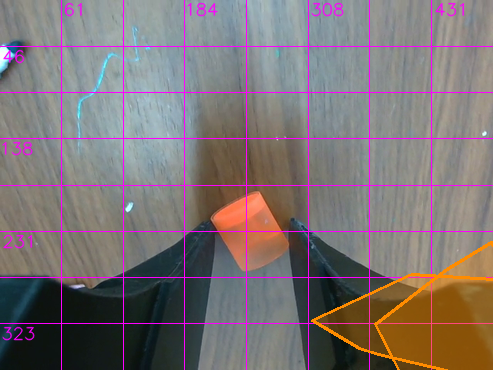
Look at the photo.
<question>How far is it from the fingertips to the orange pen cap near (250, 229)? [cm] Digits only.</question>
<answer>0.6</answer>
